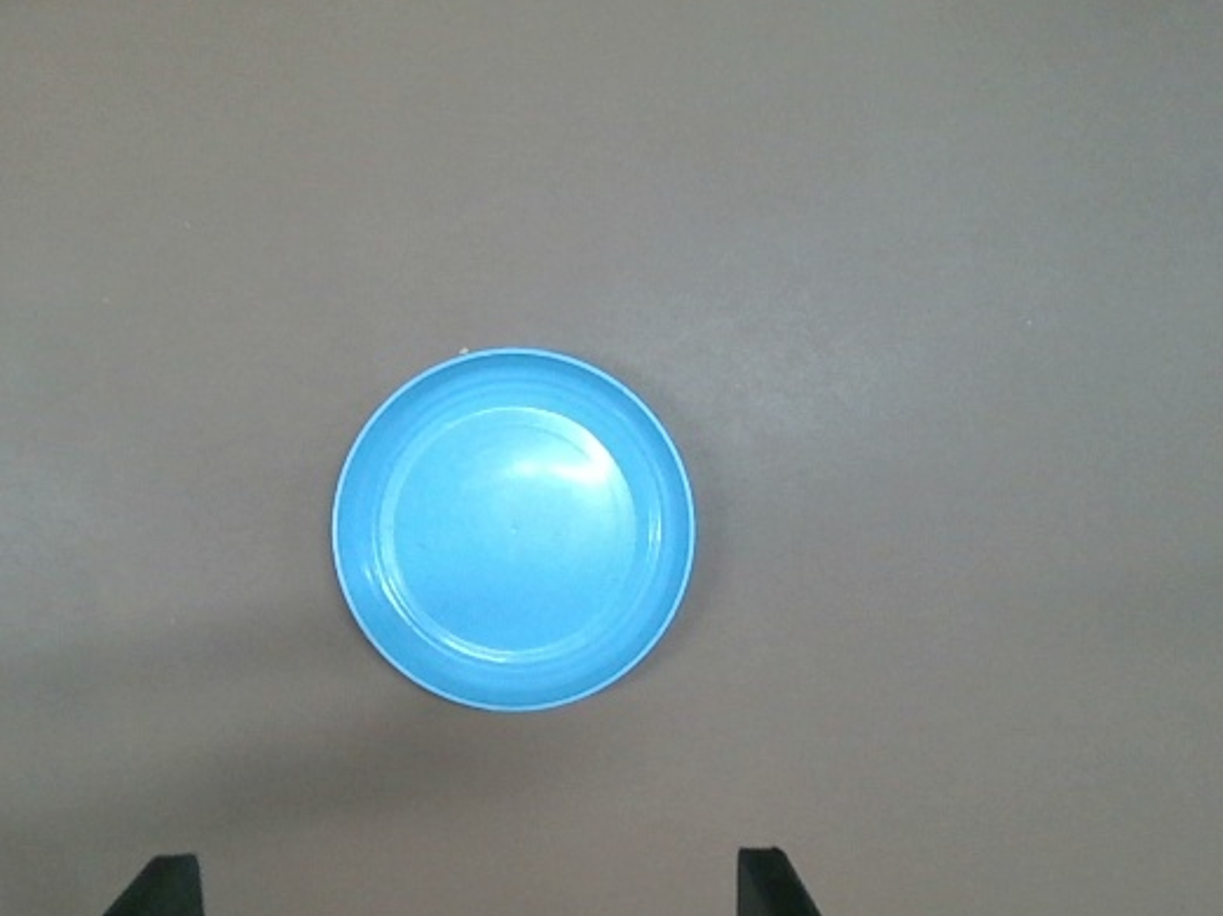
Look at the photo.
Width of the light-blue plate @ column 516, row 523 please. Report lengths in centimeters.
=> 19.6
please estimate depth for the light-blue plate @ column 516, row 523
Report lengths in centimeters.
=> 50.7
